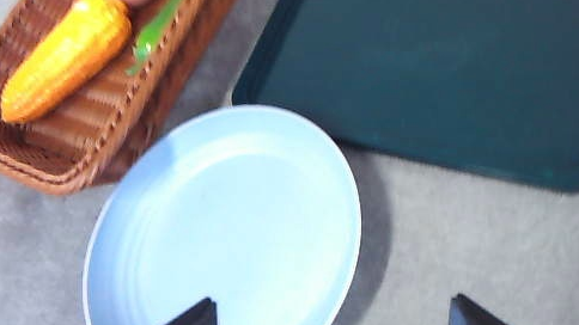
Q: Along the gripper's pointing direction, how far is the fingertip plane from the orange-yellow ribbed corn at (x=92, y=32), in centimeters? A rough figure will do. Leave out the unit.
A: 35
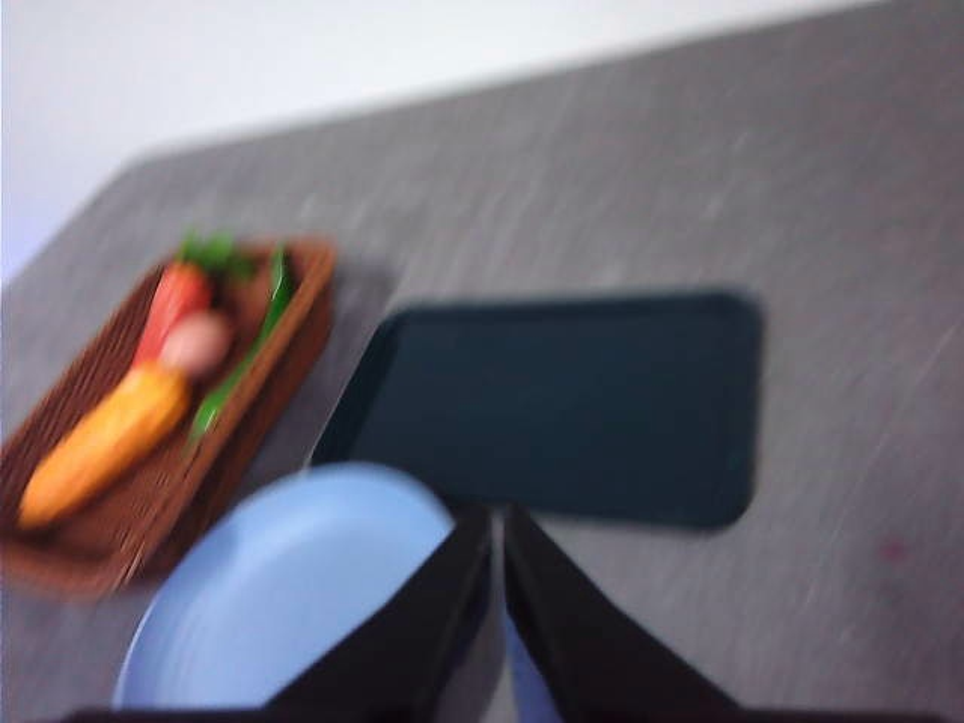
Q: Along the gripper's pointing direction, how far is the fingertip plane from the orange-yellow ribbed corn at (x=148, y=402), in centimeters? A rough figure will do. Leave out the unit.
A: 33
